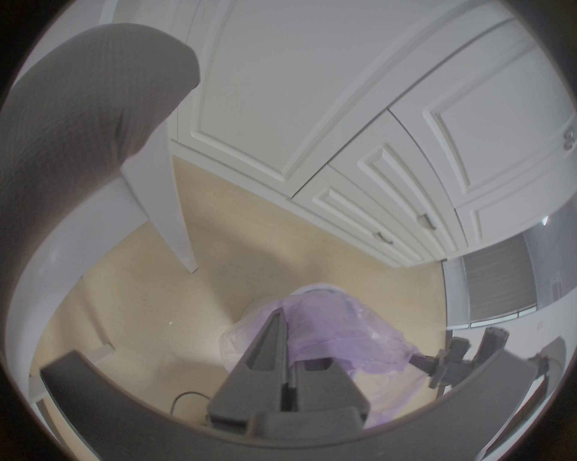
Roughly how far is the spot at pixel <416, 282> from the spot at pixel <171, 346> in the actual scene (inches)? Just about 58.4 inches.
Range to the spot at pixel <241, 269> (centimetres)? Maybe 43.7 centimetres.
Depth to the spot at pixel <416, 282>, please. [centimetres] Looks like 97.5 centimetres.
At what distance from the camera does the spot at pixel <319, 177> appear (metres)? Estimated at 0.401 metres.
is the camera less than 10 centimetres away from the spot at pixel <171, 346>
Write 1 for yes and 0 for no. 0
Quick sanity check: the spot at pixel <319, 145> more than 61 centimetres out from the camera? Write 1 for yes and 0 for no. 0
